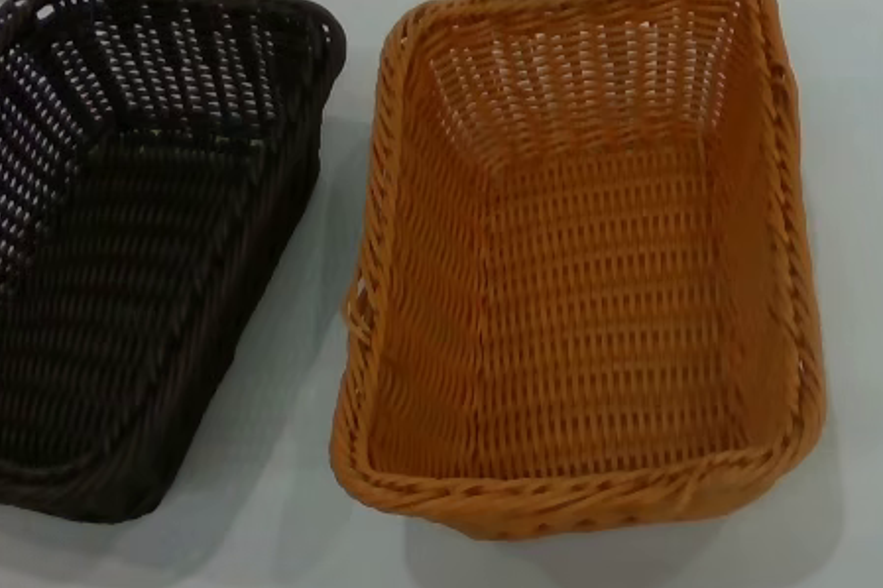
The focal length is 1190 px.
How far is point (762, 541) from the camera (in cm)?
50.9
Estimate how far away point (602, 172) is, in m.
0.621
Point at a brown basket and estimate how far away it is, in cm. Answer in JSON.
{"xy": [585, 278], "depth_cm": 58.7}
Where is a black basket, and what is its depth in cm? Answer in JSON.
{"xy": [132, 236], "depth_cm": 65.2}
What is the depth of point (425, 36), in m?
0.578
